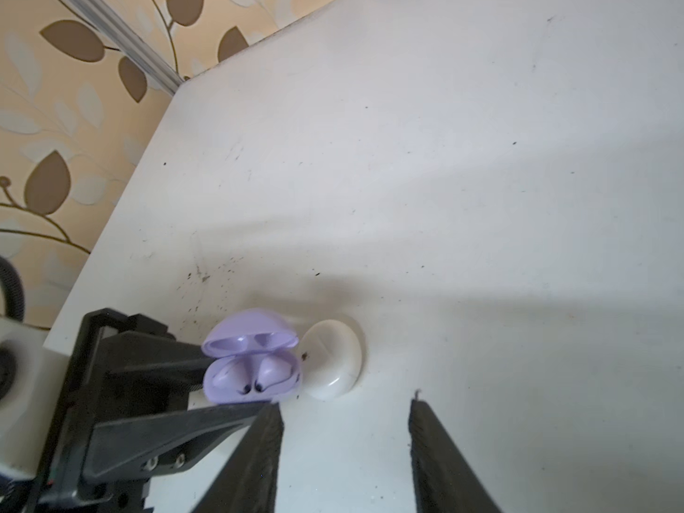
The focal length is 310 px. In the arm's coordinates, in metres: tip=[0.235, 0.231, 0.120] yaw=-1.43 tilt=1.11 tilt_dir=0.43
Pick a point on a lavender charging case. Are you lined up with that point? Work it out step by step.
Lavender charging case: pixel (254, 372)
Where the gripper would land, going straight down: (442, 440)
Gap right in the image ≈ -0.073 m
Gap up in the image ≈ 0.027 m
Image right, in the arm's axes = (cos(yaw), sin(yaw)) = (cos(-1.43), sin(-1.43)) = (0.140, -0.990)
Image up, in the arm's axes = (-sin(yaw), cos(yaw)) = (0.990, 0.140)
Move = gap right · image right + gap up · image up = -0.073 · (0.140, -0.990) + 0.027 · (0.990, 0.140) = (0.017, 0.076) m
Goal = tip + move = (0.235, 0.231) + (0.017, 0.076) = (0.252, 0.307) m
Distance to move = √(0.017² + 0.076²) = 0.078 m
Lined up (within 0.02 m)? 0.078 ≥ 0.02, so no
